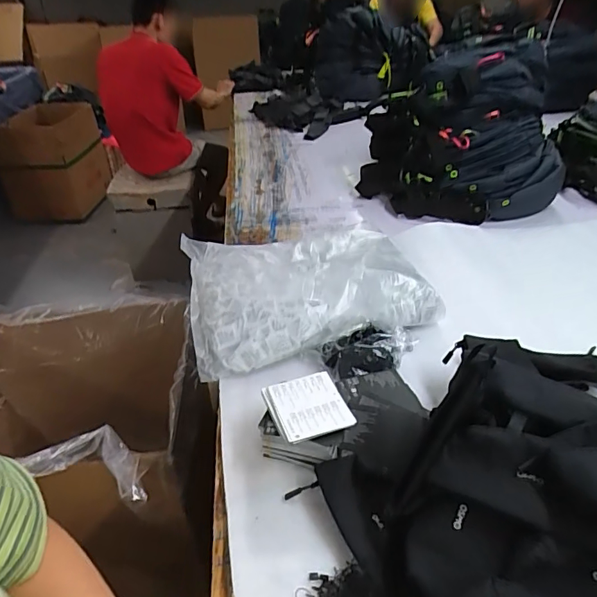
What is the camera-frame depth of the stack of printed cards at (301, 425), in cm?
65.3
